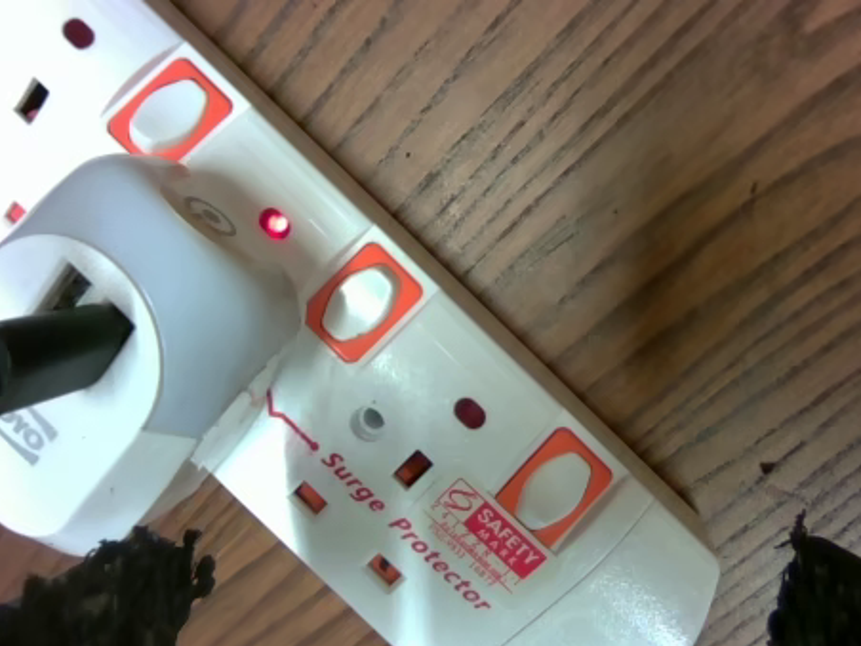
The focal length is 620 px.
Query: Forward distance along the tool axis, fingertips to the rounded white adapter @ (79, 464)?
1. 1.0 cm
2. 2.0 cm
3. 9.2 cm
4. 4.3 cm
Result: 1. 1.0 cm
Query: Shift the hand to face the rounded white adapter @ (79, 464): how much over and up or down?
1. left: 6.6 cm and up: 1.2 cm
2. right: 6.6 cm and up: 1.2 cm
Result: 1. left: 6.6 cm and up: 1.2 cm
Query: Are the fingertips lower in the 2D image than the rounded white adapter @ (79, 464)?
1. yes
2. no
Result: 1. yes
